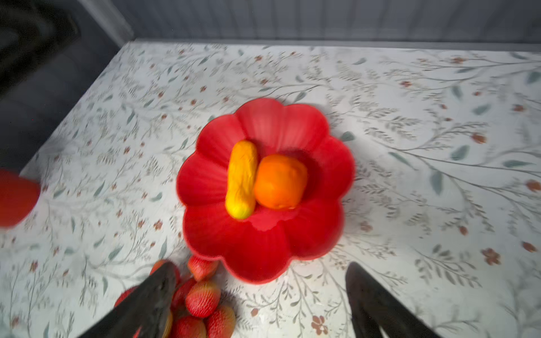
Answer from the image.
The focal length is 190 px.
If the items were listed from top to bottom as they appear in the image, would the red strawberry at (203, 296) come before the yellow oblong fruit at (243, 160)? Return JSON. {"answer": "no"}
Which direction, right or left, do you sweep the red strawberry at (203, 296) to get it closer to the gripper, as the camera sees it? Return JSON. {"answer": "right"}
